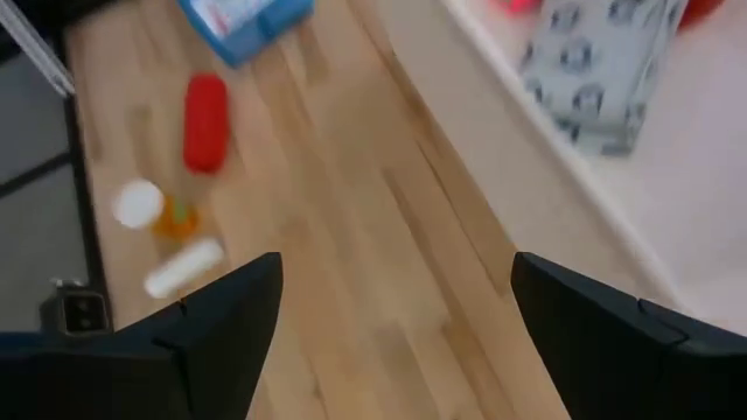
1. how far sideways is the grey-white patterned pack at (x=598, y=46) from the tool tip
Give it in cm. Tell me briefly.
Looks like 18.4cm to the right.
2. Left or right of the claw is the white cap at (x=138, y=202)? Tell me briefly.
Looks like left.
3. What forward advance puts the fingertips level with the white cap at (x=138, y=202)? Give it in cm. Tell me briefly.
Around 23.8cm forward.
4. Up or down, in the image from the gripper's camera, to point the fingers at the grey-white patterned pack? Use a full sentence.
It has to go up to point at the grey-white patterned pack.
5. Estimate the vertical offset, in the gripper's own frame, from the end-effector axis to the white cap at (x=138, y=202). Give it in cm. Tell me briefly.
It's 6.3cm down in the gripper's frame.
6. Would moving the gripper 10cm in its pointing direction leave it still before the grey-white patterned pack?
yes
